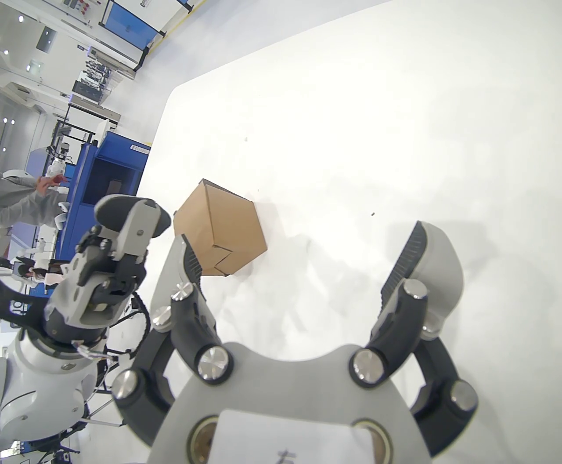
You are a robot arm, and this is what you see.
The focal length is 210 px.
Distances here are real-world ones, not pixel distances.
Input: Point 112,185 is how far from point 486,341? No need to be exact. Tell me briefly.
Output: It comes to 1624 mm.
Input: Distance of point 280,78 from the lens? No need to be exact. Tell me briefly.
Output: That's 332 mm.
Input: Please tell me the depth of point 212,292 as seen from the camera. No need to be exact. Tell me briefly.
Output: Somewhere near 325 mm.
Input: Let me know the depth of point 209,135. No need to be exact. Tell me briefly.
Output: About 440 mm from the camera.
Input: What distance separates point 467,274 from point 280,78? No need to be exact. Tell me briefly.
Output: I get 353 mm.
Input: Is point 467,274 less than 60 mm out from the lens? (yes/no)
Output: No.
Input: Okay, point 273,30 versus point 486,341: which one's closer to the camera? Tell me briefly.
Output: That's point 486,341.
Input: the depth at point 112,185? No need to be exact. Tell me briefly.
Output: Its depth is about 1174 mm.
